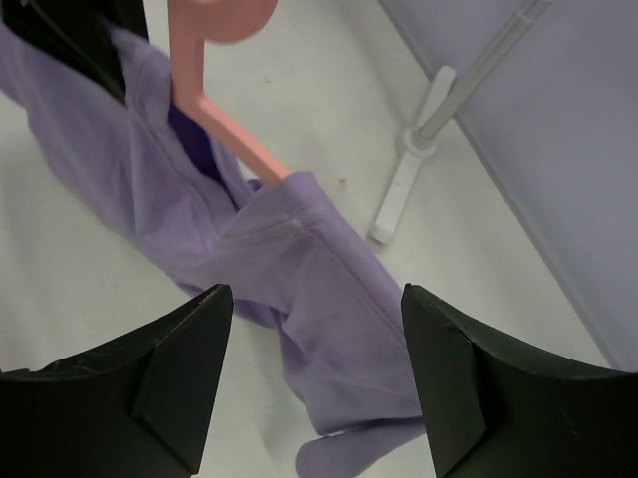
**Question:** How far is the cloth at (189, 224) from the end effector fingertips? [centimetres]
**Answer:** 14.9 cm

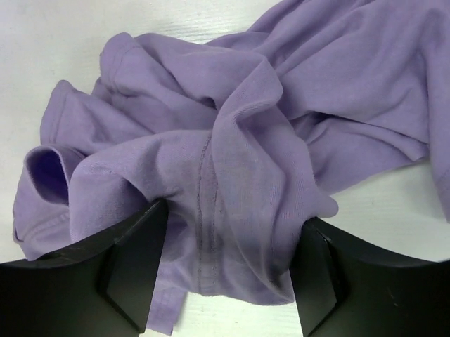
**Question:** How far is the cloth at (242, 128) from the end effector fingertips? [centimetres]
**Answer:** 4.7 cm

